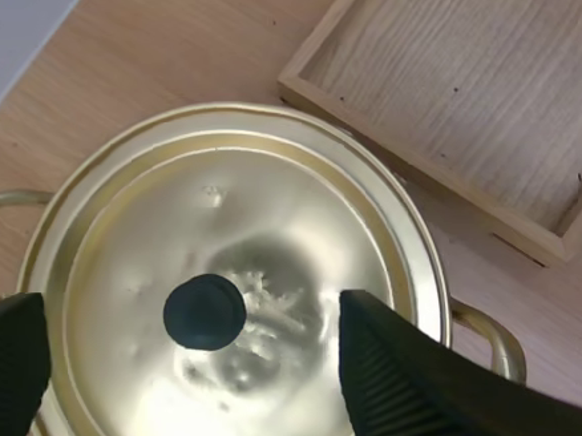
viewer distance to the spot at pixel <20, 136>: 29.1 cm
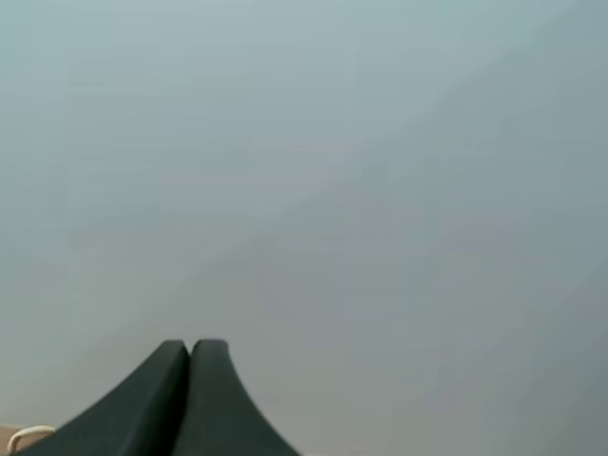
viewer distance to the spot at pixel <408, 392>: 60.0 cm
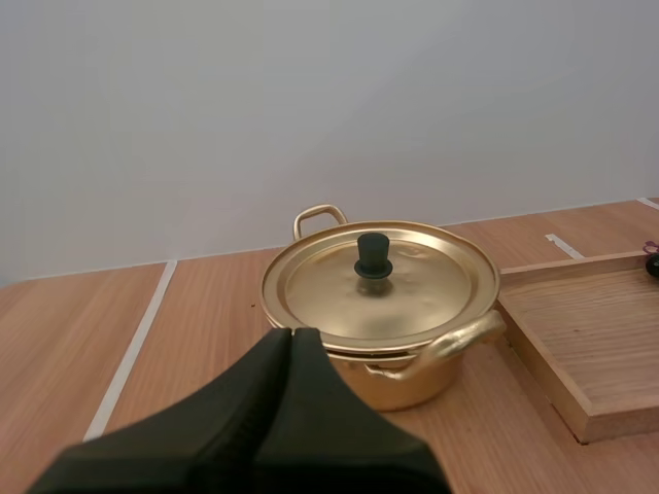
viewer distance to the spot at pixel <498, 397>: 30.2 cm
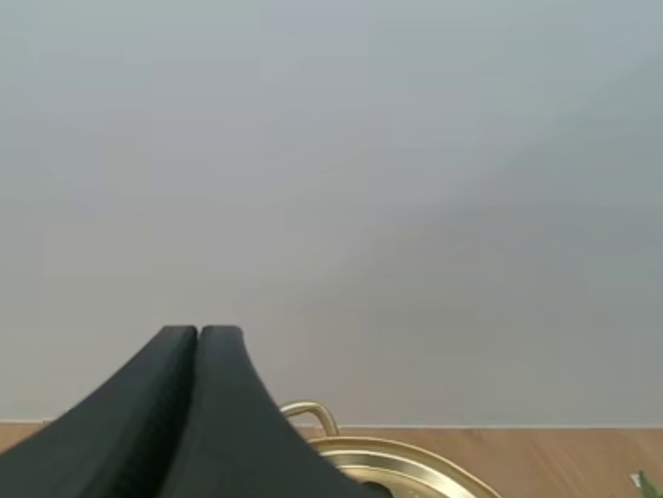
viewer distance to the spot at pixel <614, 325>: 57.0 cm
